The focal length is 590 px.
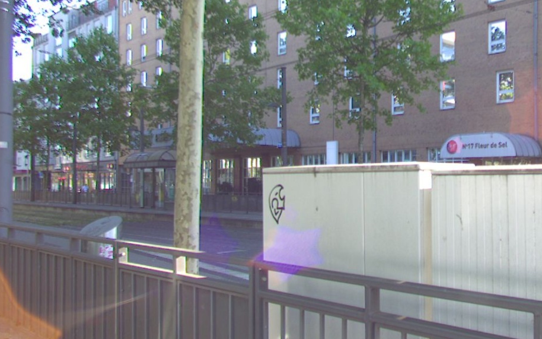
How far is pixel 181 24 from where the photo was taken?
441 centimetres

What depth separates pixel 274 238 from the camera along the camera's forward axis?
60.7ft

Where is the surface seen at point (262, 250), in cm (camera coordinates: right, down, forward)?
(-18, 196, 1487)

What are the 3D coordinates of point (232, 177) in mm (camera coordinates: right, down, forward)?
(-3119, 639, 51697)

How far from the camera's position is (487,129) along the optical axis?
3142 centimetres

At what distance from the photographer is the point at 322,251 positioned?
1431cm

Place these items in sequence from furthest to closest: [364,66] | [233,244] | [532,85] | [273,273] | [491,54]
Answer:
[491,54] > [532,85] > [364,66] > [233,244] > [273,273]

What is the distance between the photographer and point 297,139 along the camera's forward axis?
4444 centimetres

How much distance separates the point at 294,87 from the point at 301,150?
4712 millimetres

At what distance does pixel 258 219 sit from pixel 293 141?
41.2m

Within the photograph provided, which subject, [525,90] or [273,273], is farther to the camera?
[525,90]

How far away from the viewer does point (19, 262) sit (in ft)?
17.7

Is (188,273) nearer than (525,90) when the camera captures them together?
Yes

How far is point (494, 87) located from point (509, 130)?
8.37 ft

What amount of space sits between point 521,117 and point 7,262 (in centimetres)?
2899

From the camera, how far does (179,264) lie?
1086 cm

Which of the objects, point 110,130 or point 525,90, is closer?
point 525,90

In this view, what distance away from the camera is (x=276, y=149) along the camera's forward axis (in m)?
25.2

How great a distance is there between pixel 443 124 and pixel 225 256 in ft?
76.5

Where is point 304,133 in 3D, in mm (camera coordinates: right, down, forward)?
(2540, -2565, 43968)

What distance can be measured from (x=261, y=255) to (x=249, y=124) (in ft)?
61.1

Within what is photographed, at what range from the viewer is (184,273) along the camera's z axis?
9.89 m

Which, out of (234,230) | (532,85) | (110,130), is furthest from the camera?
(110,130)
